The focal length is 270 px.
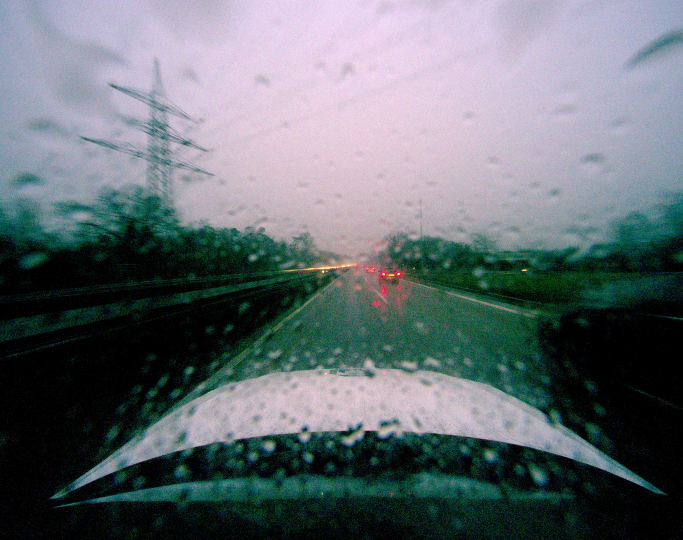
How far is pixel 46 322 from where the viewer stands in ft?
11.1

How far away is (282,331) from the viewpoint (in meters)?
6.44

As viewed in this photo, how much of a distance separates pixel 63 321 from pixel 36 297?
435mm

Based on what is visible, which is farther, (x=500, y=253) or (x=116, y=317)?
(x=500, y=253)

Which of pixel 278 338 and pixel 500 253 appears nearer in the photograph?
pixel 278 338

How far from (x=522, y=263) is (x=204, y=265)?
55.2 m

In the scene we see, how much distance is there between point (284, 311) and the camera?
9783 mm

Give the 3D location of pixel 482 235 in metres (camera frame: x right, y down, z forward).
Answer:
(7.25, -1.74, 13.78)

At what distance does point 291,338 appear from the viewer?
230 inches

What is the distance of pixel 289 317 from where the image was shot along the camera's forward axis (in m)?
8.31

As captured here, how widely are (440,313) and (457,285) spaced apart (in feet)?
33.6

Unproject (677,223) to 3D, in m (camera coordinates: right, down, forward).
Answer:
(43.61, -5.88, 34.23)

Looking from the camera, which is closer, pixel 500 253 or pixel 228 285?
pixel 228 285

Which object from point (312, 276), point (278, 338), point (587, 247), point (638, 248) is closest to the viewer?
point (278, 338)

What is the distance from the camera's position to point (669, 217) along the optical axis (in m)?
33.9

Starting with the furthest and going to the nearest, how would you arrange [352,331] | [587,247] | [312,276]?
[312,276], [587,247], [352,331]

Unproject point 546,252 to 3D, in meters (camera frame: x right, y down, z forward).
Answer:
(9.88, -0.81, 12.92)

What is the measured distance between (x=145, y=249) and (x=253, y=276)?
162ft

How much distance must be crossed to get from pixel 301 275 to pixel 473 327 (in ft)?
45.7

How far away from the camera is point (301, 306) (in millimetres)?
10541

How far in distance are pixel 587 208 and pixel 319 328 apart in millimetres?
13252

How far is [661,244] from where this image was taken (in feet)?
115

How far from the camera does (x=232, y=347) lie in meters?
5.36
